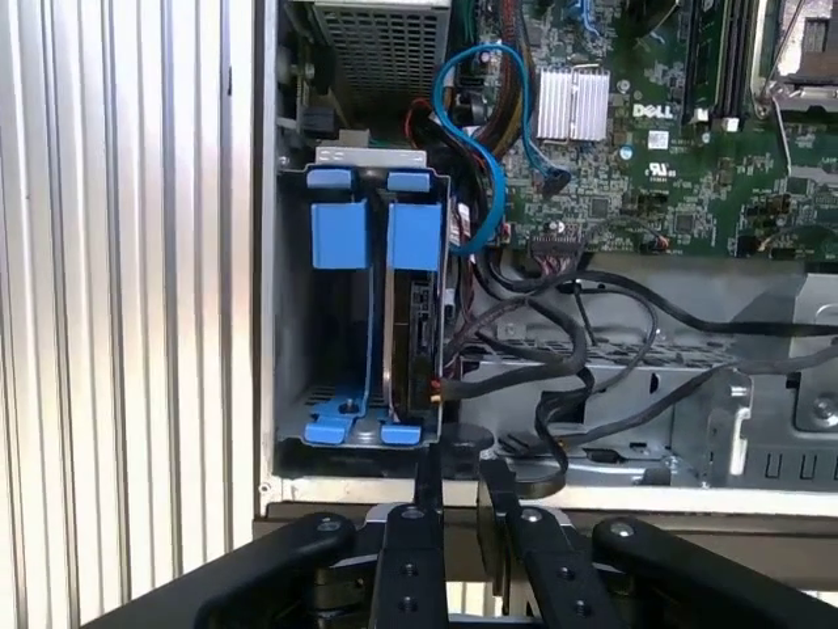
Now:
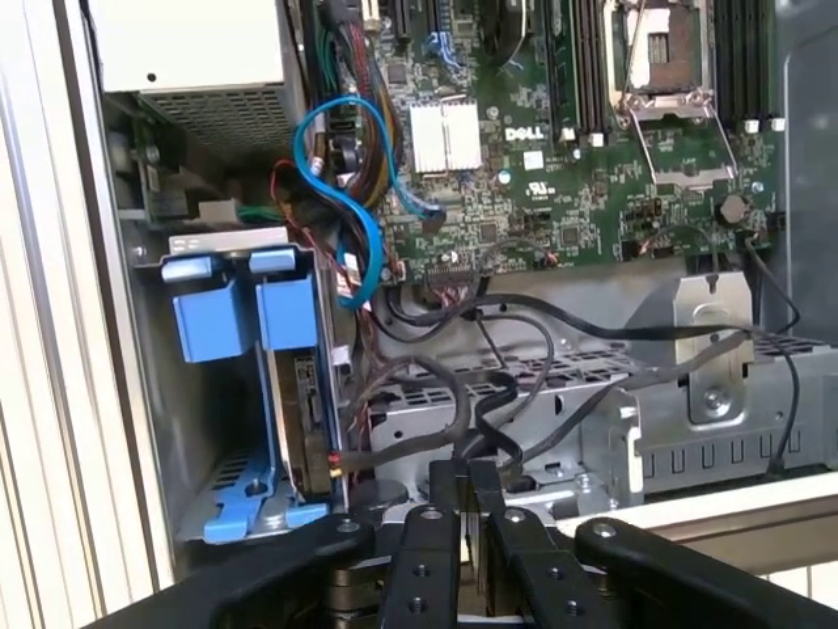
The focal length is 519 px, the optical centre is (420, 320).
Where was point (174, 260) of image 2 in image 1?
[318, 168]
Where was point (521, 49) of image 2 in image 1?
[666, 22]
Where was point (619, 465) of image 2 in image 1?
[718, 447]
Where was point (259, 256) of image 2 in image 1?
[397, 175]
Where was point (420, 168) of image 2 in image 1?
[542, 133]
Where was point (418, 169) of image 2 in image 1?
[539, 134]
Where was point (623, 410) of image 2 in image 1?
[735, 389]
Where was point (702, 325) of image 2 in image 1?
[825, 325]
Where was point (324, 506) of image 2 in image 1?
[418, 429]
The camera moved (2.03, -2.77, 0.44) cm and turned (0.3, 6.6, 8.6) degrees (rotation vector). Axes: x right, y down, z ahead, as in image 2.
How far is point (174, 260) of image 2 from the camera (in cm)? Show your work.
Same point in image 1: (318, 168)
Lens distortion: small
Corrected for the turn = (318, 168) rotated by (-0.3, -6.6, -8.6) degrees = (232, 188)
Disparity in y = 188 - 260 = -72 px
Pixels from centre = 188 - 320 = -132 px
Depth = (focal length × move down - pixels from centre × move ahead) / disparity = (519 × (-2.77) - (-132) × 0.44) / (-72) = (-1437.63 - (-58.08)) / (-72) = -1379.55 / (-72) = 19.2 cm
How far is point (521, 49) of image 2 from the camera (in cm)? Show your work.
Same point in image 1: (666, 22)
Lens distortion: small
Corrected for the turn = (666, 22) rotated by (-0.3, -6.6, -8.6) degrees = (552, 10)
Disparity in y = 10 - 49 = -39 px
Pixels from centre = 10 - 320 = -310 px
Depth = (focal length × move down - pixels from centre × move ahead) / disparity = (519 × (-2.77) - (-310) × 0.44) / (-39) = (-1437.63 - (-136.4)) / (-39) = -1301.23 / (-39) = 33.4 cm
